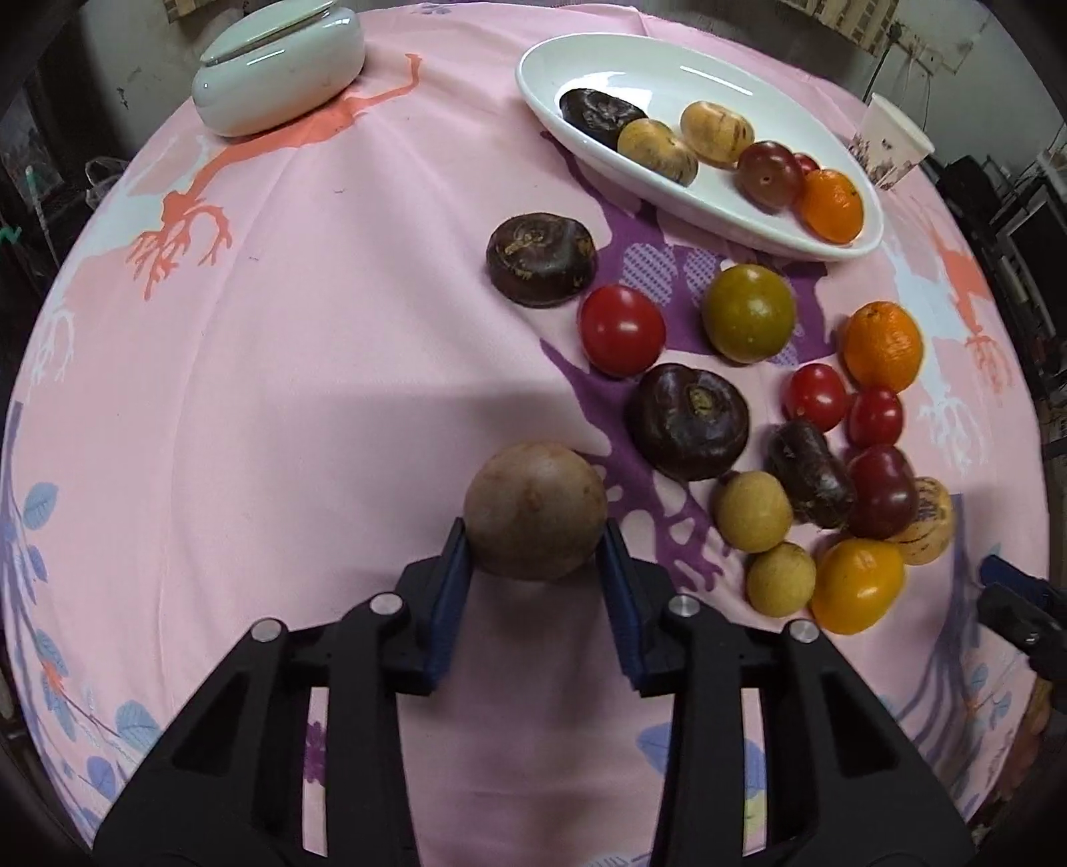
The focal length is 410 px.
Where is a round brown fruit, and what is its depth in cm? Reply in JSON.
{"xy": [534, 509], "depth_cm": 10.4}
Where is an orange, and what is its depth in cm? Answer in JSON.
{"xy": [830, 205], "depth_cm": 15.8}
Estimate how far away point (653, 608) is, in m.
0.080
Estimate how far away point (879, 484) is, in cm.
11.5
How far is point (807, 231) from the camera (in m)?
0.184
